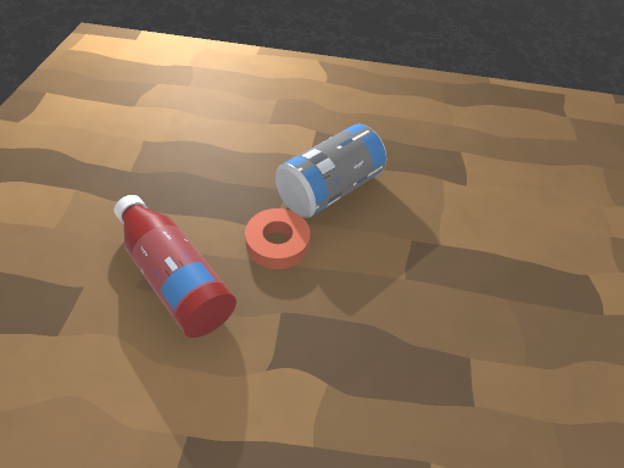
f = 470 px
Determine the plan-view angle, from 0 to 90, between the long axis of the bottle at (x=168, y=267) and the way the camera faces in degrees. Roughly 44 deg.
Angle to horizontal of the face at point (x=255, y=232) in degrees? Roughly 0 deg.
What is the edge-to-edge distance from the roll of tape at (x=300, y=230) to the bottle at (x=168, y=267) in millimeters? Roughly 49 mm.
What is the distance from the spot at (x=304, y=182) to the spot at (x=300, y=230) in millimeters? Roughly 52 mm.
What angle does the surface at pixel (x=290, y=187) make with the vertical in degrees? Roughly 0 deg.
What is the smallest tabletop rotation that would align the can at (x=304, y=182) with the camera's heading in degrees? Roughly 43 deg.
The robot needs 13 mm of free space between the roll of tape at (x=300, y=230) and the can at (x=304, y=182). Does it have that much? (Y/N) N.
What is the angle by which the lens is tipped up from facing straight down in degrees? Roughly 40 deg.
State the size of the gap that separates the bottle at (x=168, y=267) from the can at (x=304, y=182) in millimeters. Roughly 121 mm.
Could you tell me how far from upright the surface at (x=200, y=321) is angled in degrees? Roughly 0 deg.
